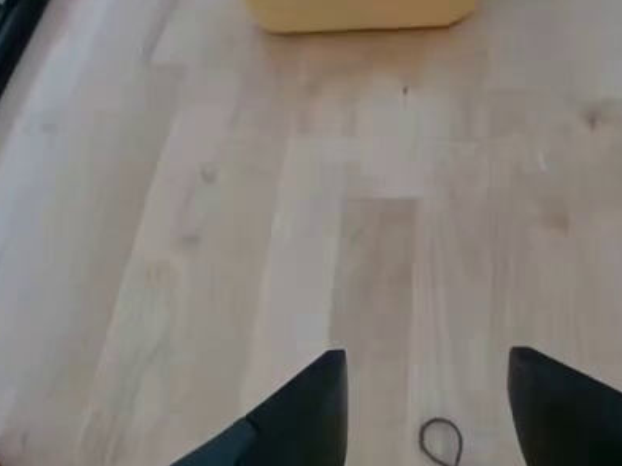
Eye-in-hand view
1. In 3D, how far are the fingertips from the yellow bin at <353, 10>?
34.1 centimeters
